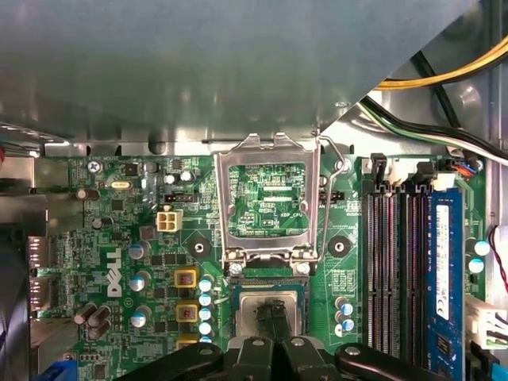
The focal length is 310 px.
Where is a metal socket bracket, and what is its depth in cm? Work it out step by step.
Position in the image: (297, 248)
Edge pixels: (219, 199), (317, 198)
Size in pixels = √((317 - 219)² + (199 - 198)²) = 98 px
Physical size ≈ 5.0 cm
Distance = focal length · physical size / size in pixels = 310 · 5.0 / 98 = 15.8 cm
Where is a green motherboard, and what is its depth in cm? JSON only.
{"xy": [135, 186], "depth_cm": 16.9}
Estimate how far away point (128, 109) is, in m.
0.106
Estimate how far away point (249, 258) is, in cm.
16.3
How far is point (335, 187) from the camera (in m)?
0.170
